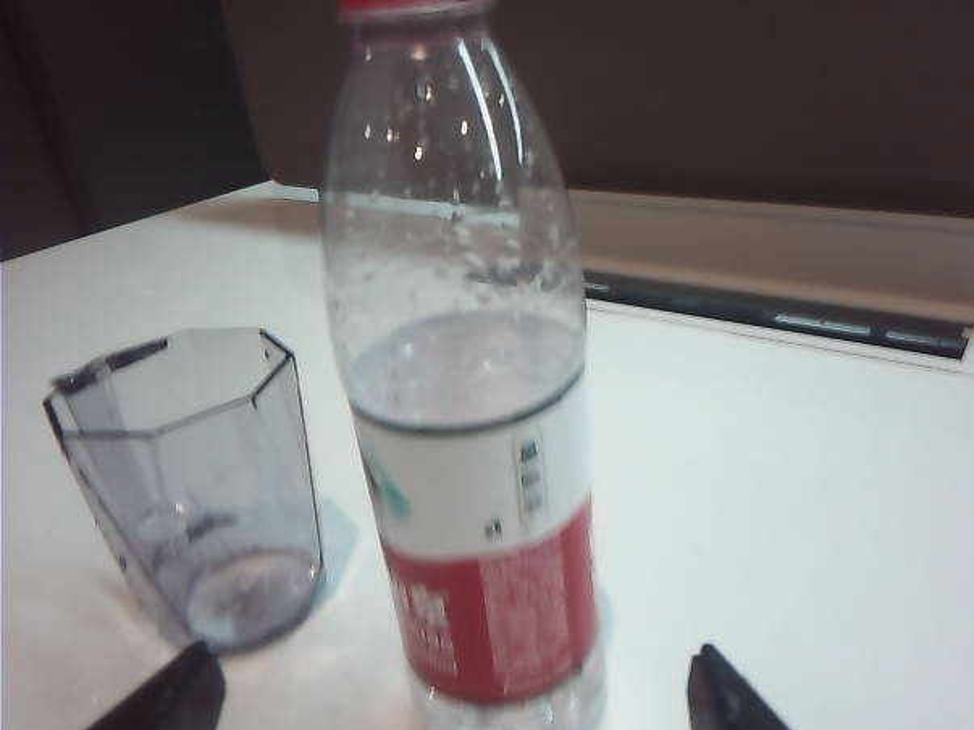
Q: From fingertips to the bottle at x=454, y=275, what's the distance? Give it in m. Tell me briefly.
A: About 0.082 meters straight-line.
